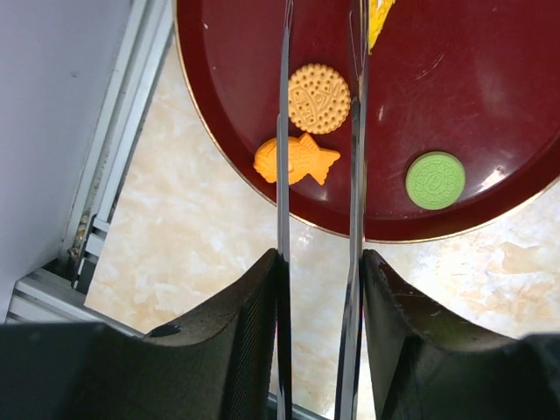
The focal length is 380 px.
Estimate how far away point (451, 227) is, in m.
0.286
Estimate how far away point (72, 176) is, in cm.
36.2
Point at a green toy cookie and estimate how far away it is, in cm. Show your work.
Location: (434, 179)
Edge pixels: (405, 181), (465, 181)
Apparent size = 465 - 405 = 60 px
Actual size ≈ 4.5 cm
Distance = focal length · actual size / apparent size = 380 · 4.5 / 60 = 28.5 cm
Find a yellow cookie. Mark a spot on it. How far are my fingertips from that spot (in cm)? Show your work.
Where the fingertips would meet: at (321, 259), depth ≈ 14.9 cm
Yellow cookie: at (318, 87), depth ≈ 26.6 cm
Ahead = object depth - fingertip depth = 26.6 - 14.9 = 11.7 cm
Right of the fingertips ≈ -0.2 cm
Down from the fingertips ≈ -10.5 cm
Distance = √(ahead² + right² + down²) = √(11.7² + (-0.2)² + (-10.5)²) = 15.7 cm
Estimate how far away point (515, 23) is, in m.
0.254
